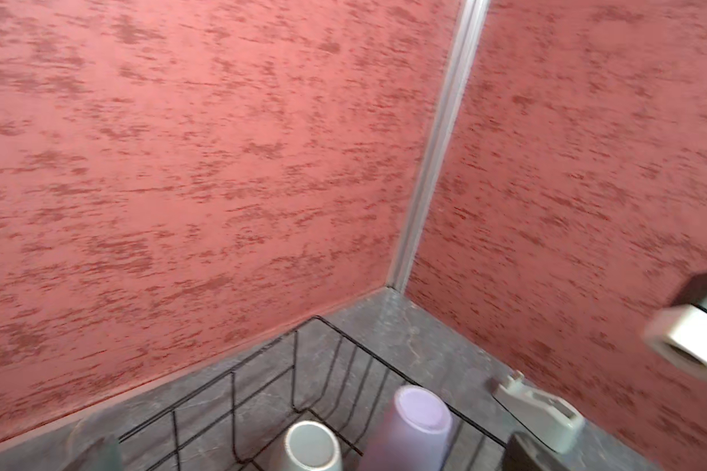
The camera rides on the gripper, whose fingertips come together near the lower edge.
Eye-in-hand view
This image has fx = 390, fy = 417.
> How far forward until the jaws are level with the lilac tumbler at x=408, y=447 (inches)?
7.6 in.
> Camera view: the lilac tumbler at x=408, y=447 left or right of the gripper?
Right.
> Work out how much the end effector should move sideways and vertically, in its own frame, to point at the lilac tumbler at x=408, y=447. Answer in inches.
3.9 in to the right / 10.4 in down.
